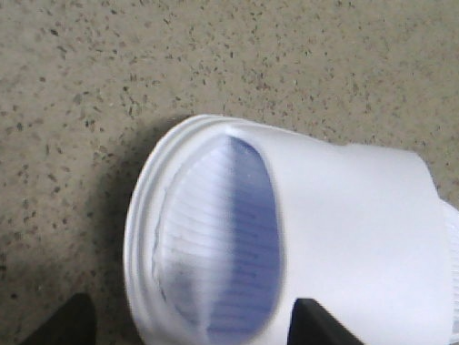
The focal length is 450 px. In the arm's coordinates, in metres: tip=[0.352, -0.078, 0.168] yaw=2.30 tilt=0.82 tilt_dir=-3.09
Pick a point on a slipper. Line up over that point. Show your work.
Slipper: pixel (254, 218)
Going straight down, the gripper lands at: (150, 324)
Gap right in the image ≈ 0.040 m
Gap up in the image ≈ 0.038 m
Image right, in the arm's axes = (cos(yaw), sin(yaw)) = (cos(2.30), sin(2.30)) = (-0.666, 0.746)
Image up, in the arm's axes = (-sin(yaw), cos(yaw)) = (-0.746, -0.666)
Move = gap right × image right + gap up × image up = 0.040 × (-0.666, 0.746) + 0.038 × (-0.746, -0.666) = (-0.055, 0.005) m
Goal = tip + move = (0.352, -0.078) + (-0.055, 0.005) = (0.297, -0.073) m
Length of the move = √((-0.055)² + 0.005²) = 0.055 m
Lined up already (within 0.02 m)? 0.055 ≥ 0.02, so no
